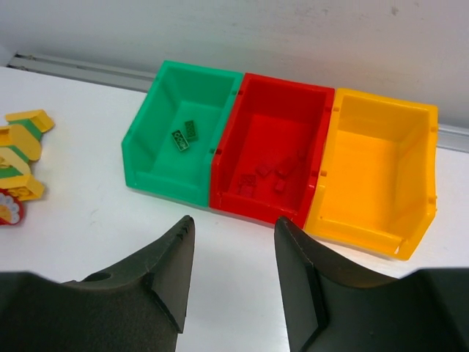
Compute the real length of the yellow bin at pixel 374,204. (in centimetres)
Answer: approx. 18.4 cm
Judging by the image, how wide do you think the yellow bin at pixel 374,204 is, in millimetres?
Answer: approx. 120 mm
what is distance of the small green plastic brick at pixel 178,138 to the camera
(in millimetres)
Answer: approx. 426 mm
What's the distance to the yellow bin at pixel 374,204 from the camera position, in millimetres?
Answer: approx. 376 mm
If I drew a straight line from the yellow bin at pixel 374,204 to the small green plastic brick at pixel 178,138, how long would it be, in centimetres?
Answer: approx. 28.7 cm
